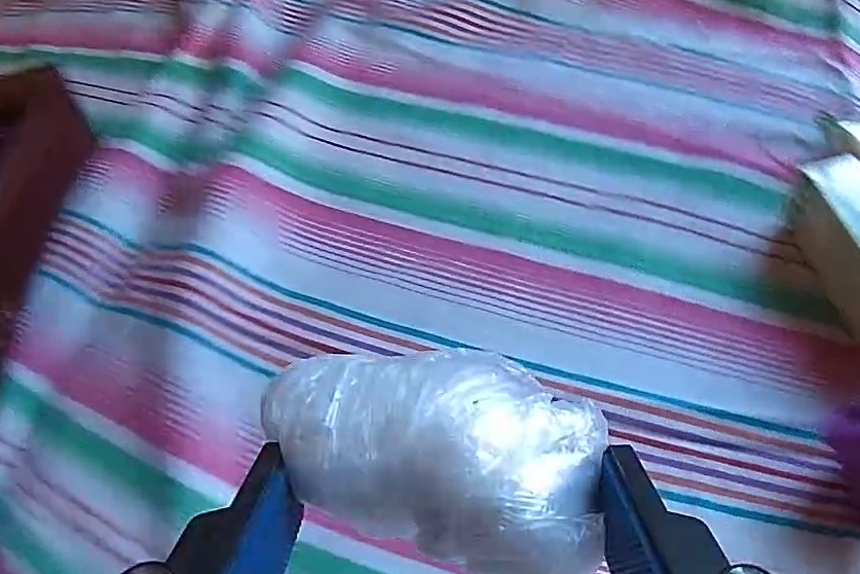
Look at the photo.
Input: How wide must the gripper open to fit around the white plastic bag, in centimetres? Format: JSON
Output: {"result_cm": 3.7}
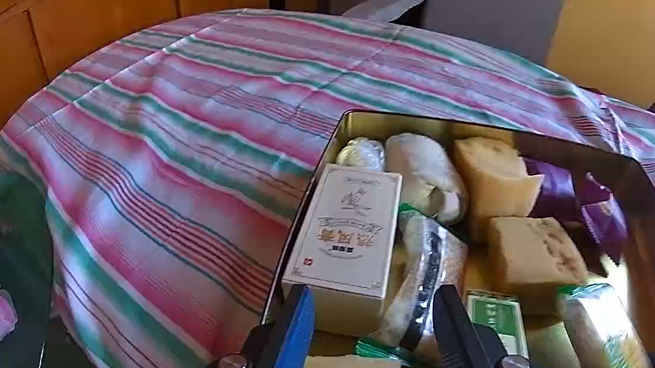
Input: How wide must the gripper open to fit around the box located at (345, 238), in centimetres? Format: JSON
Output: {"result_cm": 5.0}
